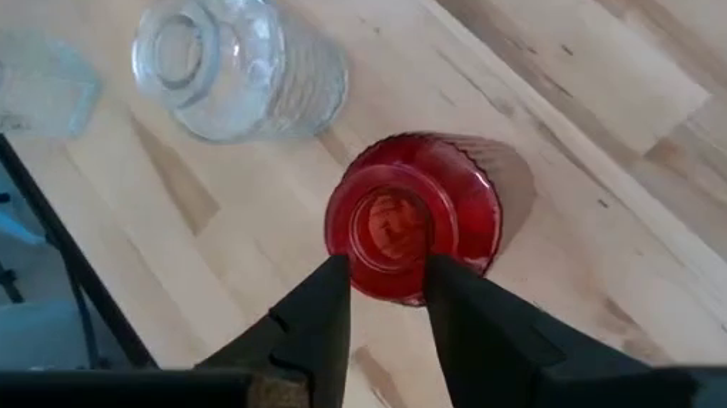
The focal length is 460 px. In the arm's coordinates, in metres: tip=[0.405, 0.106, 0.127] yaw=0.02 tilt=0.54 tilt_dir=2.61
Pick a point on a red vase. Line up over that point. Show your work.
Red vase: pixel (416, 207)
Where the gripper would land: (406, 267)
Gap right in the image ≈ 0.000 m
Gap up in the image ≈ 0.014 m
Image right, in the arm's axes = (cos(yaw), sin(yaw)) = (cos(0.02), sin(0.02)) = (1.000, 0.020)
Image up, in the arm's axes = (-sin(yaw), cos(yaw)) = (-0.020, 1.000)
Move = gap right * image right + gap up * image up = 0.000 * (1.000, 0.020) + 0.014 * (-0.020, 1.000) = (0.000, 0.014) m
New position = tip + move = (0.405, 0.106) + (0.000, 0.014) = (0.405, 0.120) m
Length of the move = sqrt(0.000^2 + 0.014^2) = 0.014 m
Already lined up (within 0.02 m)? 0.014 < 0.02, so yes
